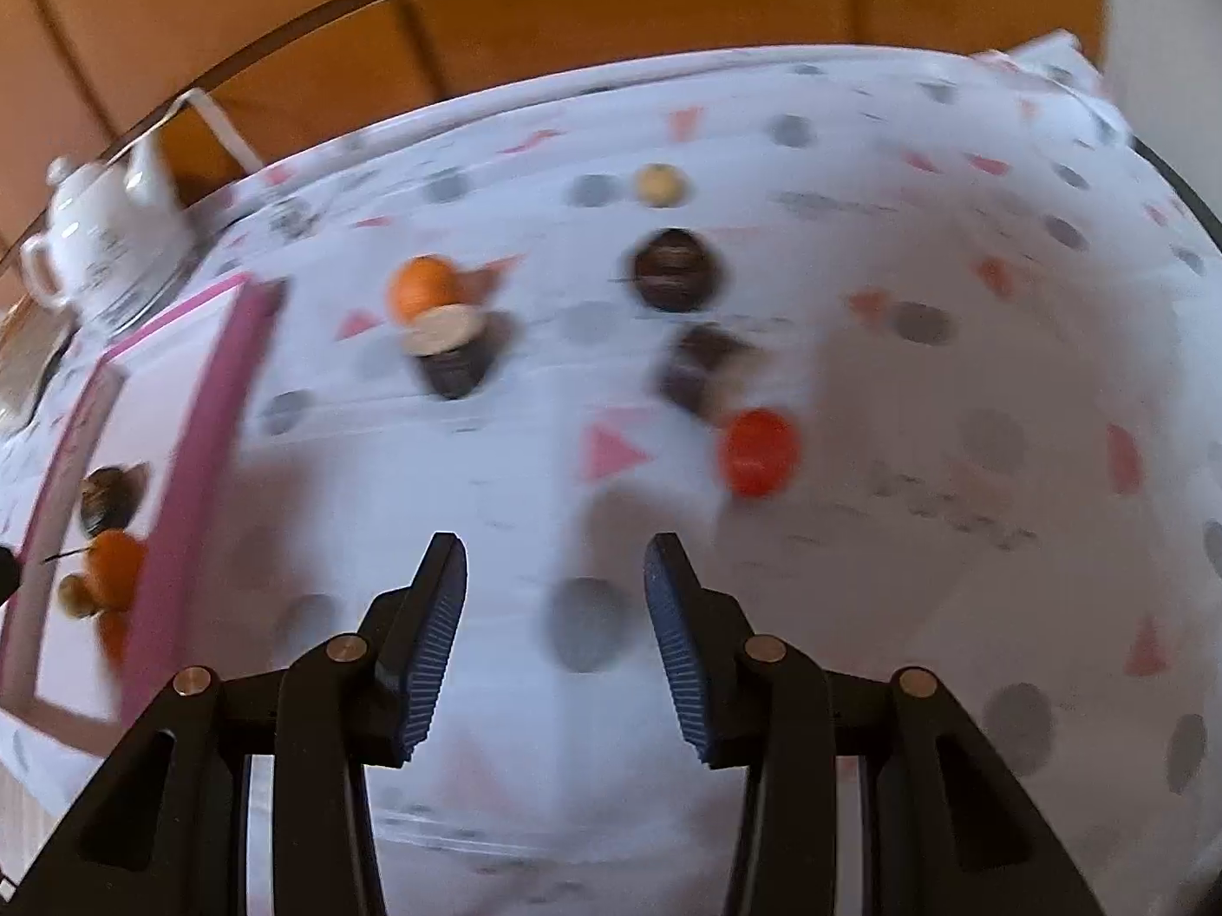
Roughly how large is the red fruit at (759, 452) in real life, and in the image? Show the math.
Physical size: about 2.9 cm
Edges: (759, 408), (759, 498)
Size in the image = 498 - 408 = 90 px
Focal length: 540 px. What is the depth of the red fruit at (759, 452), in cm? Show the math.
Distance from the camera = focal length * physical size / size in the image = 540 * 2.9 / 90 = 17.4 cm
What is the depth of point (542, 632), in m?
0.157
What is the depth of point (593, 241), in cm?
28.1
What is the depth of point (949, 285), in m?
0.202
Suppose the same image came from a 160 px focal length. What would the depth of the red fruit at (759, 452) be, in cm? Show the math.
Distance from the camera = focal length * physical size / size in the image = 160 * 2.9 / 90 = 5.2 cm
